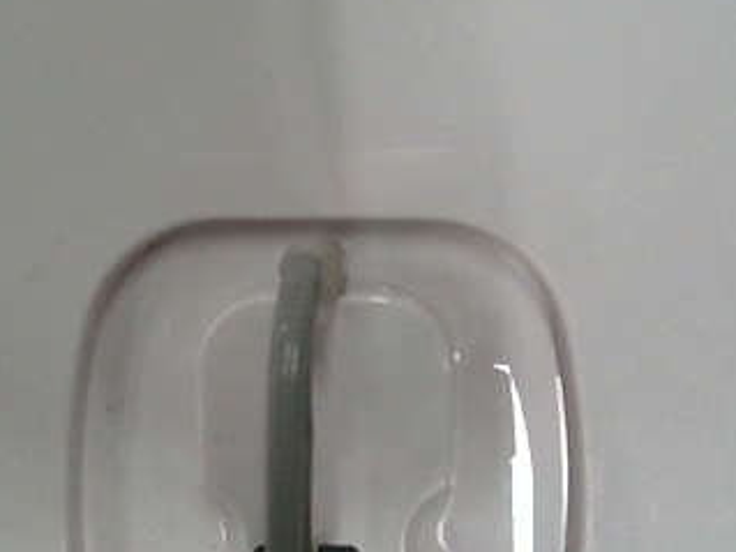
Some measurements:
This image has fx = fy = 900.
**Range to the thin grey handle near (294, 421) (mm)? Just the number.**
150

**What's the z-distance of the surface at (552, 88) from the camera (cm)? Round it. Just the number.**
18

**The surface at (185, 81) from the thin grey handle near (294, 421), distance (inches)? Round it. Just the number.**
3

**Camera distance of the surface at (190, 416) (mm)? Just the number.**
190

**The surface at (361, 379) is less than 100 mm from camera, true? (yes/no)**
no

